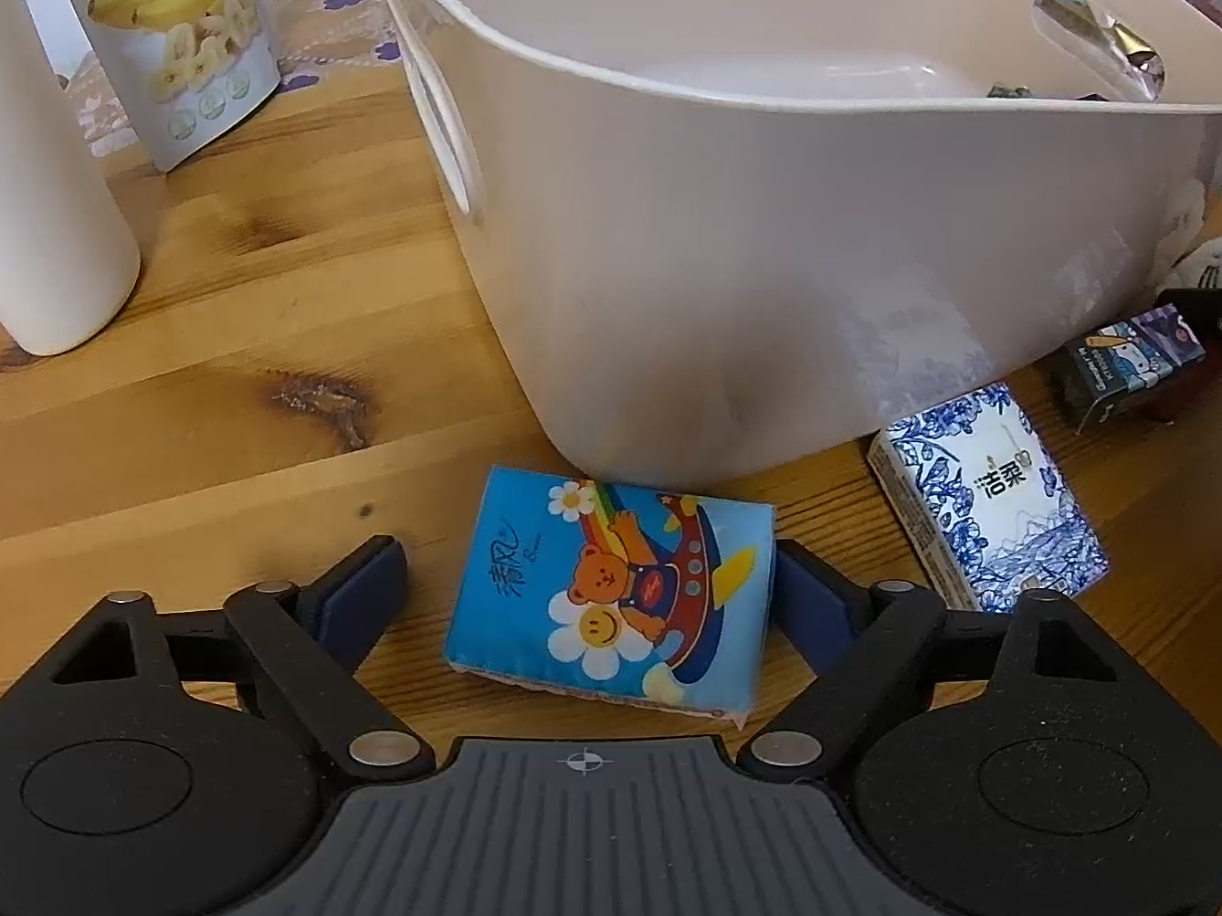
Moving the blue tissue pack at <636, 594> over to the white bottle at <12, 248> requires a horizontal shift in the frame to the left.
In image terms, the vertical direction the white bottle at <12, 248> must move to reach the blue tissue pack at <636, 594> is down.
